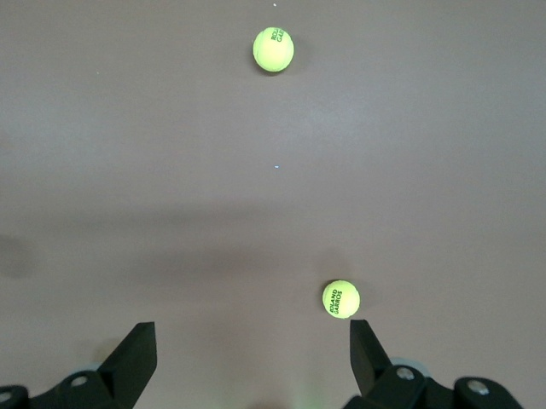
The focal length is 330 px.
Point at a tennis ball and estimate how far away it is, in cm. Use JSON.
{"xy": [274, 46], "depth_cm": 53.3}
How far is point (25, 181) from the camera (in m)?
0.618
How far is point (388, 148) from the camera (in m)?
0.611
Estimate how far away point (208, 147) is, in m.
0.610
